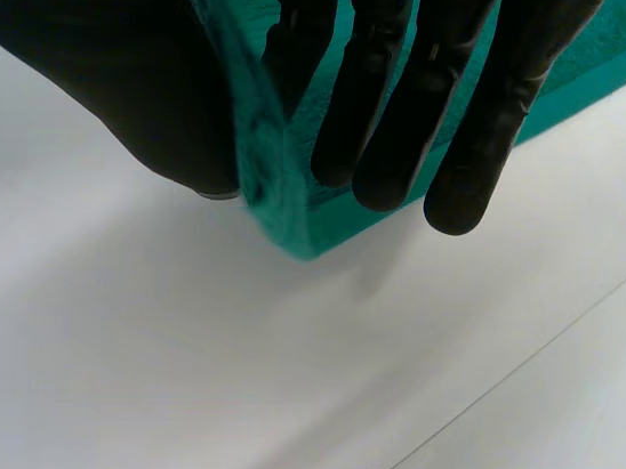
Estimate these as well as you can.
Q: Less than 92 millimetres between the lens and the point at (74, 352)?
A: no
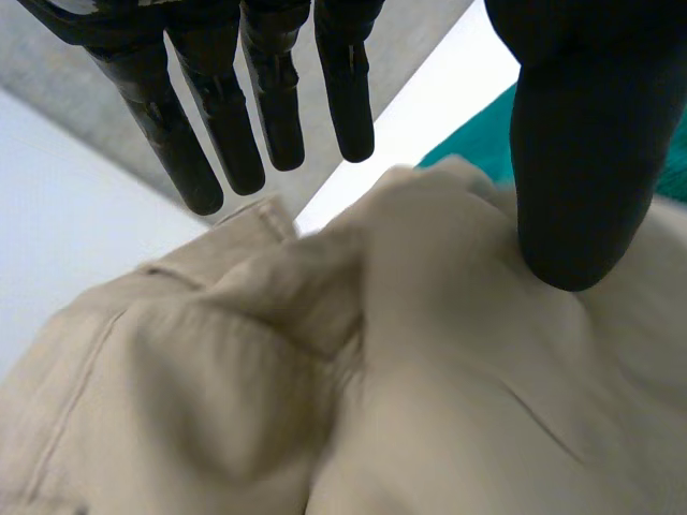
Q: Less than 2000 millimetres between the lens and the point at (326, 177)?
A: yes
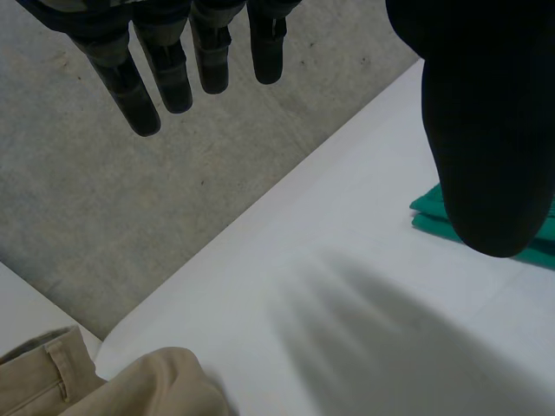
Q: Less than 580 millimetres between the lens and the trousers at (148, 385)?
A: yes
